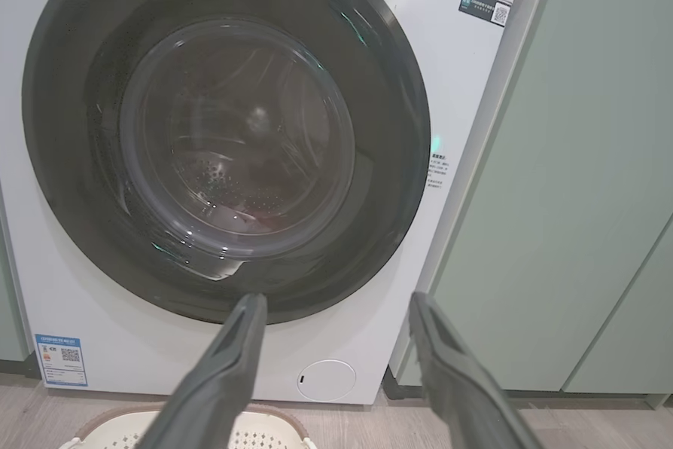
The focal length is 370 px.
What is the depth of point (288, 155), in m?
0.518
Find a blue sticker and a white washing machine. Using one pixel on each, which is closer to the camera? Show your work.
Blue sticker: pixel (57, 349), depth: about 58.9 cm
White washing machine: pixel (231, 132), depth: about 49.9 cm
Depths: 49.9 < 58.9
Closer to the camera: white washing machine
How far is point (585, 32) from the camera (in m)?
0.476
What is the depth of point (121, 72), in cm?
42.2
